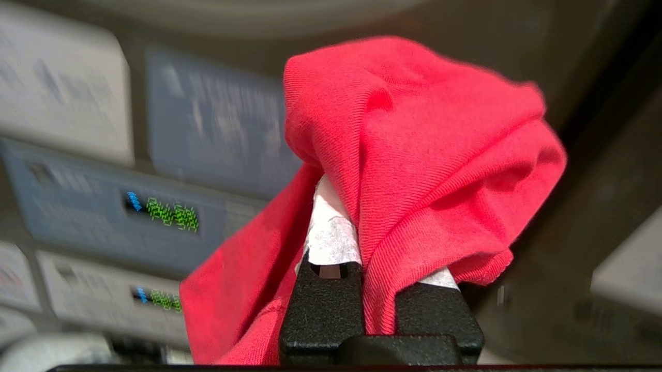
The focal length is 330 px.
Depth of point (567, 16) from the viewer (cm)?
Point (567, 16) sits about 21.4 centimetres away.
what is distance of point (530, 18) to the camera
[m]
It's about 0.215 metres away.
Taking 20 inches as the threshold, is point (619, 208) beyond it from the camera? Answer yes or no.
No
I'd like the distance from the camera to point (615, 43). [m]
About 0.219 metres.
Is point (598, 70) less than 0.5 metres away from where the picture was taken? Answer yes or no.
Yes
